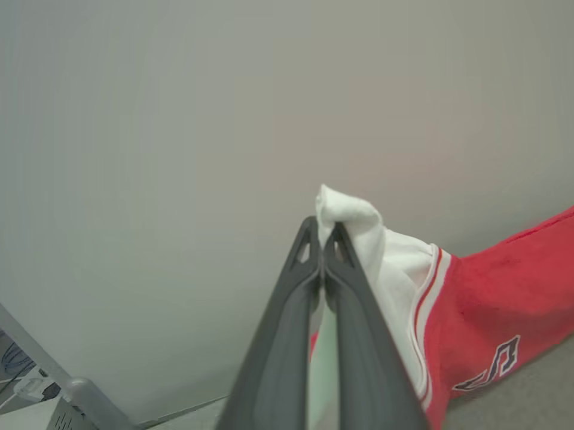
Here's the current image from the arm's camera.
point (286, 280)-to-point (216, 67) depth gap ... 258 mm.
point (307, 45)-to-point (242, 194) depth gap ... 79 mm.
point (467, 97)-to-point (204, 332) depth gap ... 126 mm.
point (463, 120) depth from viewpoint ... 394 mm.
3D dist point (204, 332) to point (216, 67) ... 410 mm.
est. distance point (242, 194) to point (467, 97) ... 344 mm.
